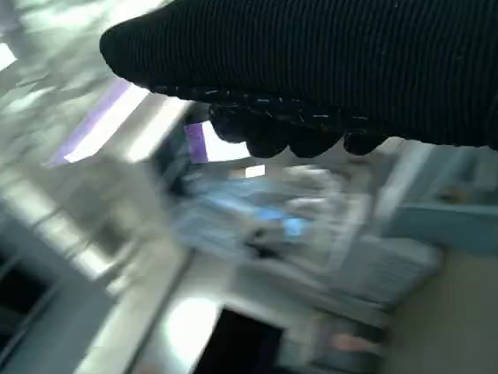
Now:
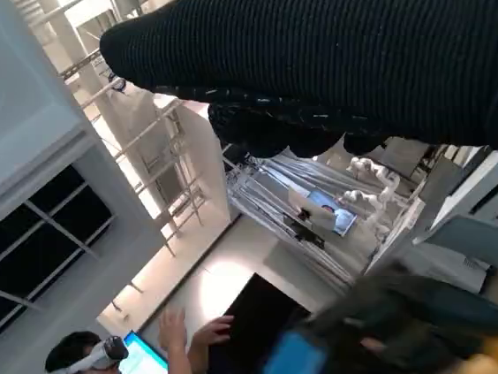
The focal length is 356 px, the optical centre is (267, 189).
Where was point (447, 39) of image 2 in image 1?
on the gripper
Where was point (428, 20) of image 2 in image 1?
on the gripper
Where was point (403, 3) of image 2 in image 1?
on the gripper
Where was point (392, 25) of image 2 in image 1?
on the gripper
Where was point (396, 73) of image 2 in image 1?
on the gripper
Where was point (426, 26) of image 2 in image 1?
on the gripper
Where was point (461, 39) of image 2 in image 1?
on the gripper
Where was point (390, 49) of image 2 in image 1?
on the gripper
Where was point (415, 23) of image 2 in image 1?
on the gripper
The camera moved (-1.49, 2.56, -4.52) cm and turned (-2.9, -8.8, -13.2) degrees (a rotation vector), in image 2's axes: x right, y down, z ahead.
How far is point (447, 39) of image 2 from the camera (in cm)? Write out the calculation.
In image 1: it moves with the camera, so can't triangulate
Depth: about 6.6 cm
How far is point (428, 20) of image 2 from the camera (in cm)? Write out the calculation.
In image 1: it moves with the camera, so can't triangulate
Depth: about 6.7 cm
